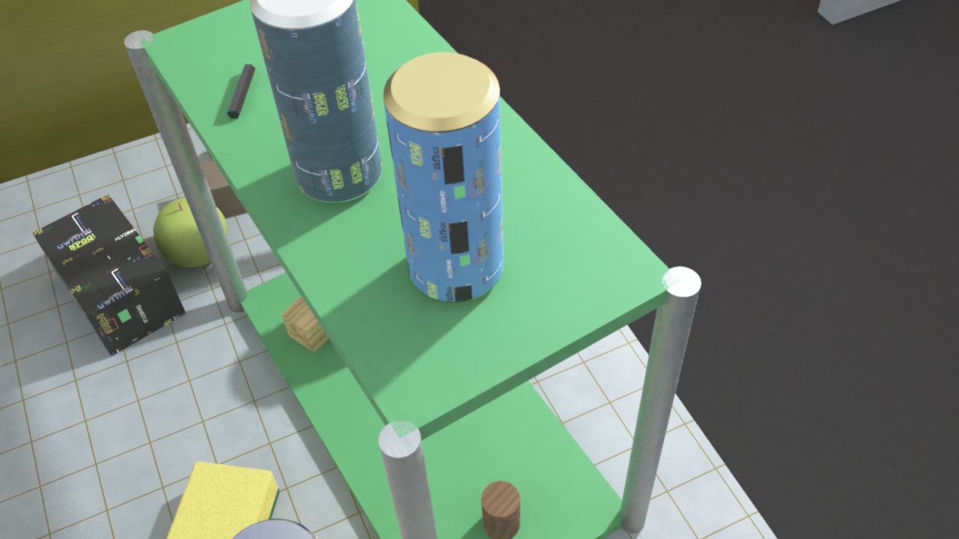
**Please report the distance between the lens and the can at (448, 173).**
0.446 metres

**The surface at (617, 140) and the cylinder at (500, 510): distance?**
1.553 metres

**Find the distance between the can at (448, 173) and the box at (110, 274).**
0.531 metres

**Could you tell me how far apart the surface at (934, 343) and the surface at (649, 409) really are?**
1.399 metres

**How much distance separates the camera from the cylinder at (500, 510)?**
0.725 metres

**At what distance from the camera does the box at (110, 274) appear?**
0.870 metres

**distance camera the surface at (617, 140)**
2.176 metres

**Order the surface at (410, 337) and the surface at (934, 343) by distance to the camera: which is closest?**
The surface at (410, 337)

